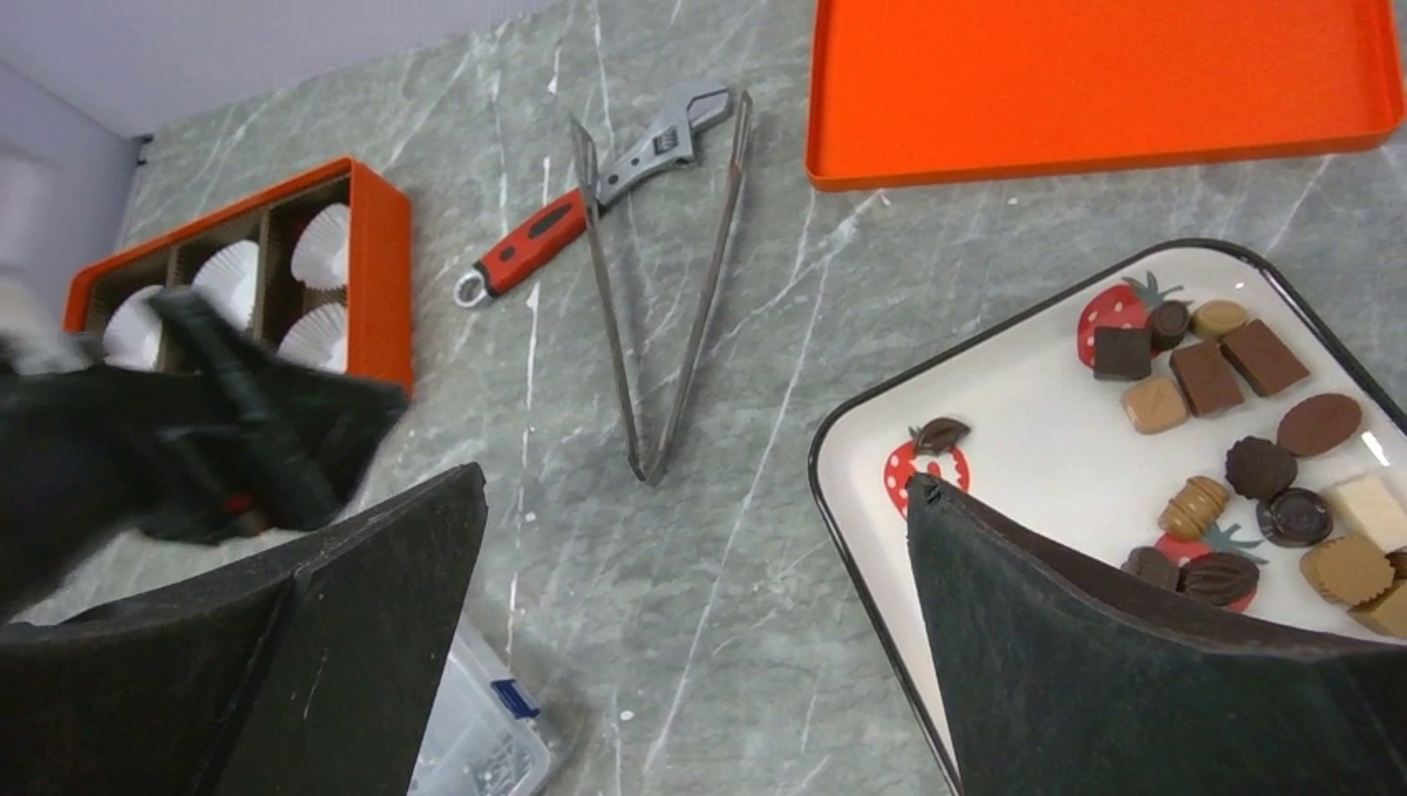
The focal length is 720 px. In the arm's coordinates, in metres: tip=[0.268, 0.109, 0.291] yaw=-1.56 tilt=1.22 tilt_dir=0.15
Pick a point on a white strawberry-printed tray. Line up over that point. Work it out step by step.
White strawberry-printed tray: pixel (1052, 460)
Where the gripper would land: (880, 582)
Error right in the picture ~ 0.096 m
Error up in the picture ~ 0.062 m
Picture right, in the arm's axes = (cos(yaw), sin(yaw)) = (cos(-1.56), sin(-1.56)) = (0.011, -1.000)
Picture up, in the arm's axes = (-sin(yaw), cos(yaw)) = (1.000, 0.011)
Move = error right * picture right + error up * picture up = 0.096 * (0.011, -1.000) + 0.062 * (1.000, 0.011) = (0.063, -0.095) m
New position = tip + move = (0.268, 0.109) + (0.063, -0.095) = (0.331, 0.014) m
Length of the move = sqrt(0.063**2 + (-0.095)**2) = 0.114 m
Lined up to begin with (within 0.02 m)? 0.114 >= 0.02, so no
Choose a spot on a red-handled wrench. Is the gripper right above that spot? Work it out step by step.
Red-handled wrench: pixel (696, 108)
Where the gripper would land: (880, 582)
Error right in the picture ~ -0.108 m
Error up in the picture ~ 0.338 m
Picture right, in the arm's axes = (cos(yaw), sin(yaw)) = (cos(-1.56), sin(-1.56)) = (0.011, -1.000)
Picture up, in the arm's axes = (-sin(yaw), cos(yaw)) = (1.000, 0.011)
Move = error right * picture right + error up * picture up = -0.108 * (0.011, -1.000) + 0.338 * (1.000, 0.011) = (0.337, 0.112) m
New position = tip + move = (0.268, 0.109) + (0.337, 0.112) = (0.605, 0.221) m
Length of the move = sqrt(0.337**2 + 0.112**2) = 0.355 m
Lined up (within 0.02 m)? 0.355 >= 0.02, so no
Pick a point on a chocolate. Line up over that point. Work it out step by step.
Chocolate: pixel (1203, 373)
Where the gripper would land: (880, 582)
Error right in the picture ~ 0.170 m
Error up in the picture ~ 0.097 m
Picture right, in the arm's axes = (cos(yaw), sin(yaw)) = (cos(-1.56), sin(-1.56)) = (0.011, -1.000)
Picture up, in the arm's axes = (-sin(yaw), cos(yaw)) = (1.000, 0.011)
Move = error right * picture right + error up * picture up = 0.170 * (0.011, -1.000) + 0.097 * (1.000, 0.011) = (0.099, -0.169) m
New position = tip + move = (0.268, 0.109) + (0.099, -0.169) = (0.367, -0.060) m
Length of the move = sqrt(0.099**2 + (-0.169)**2) = 0.196 m
Lined up to begin with (within 0.02 m)? 0.196 >= 0.02, so no
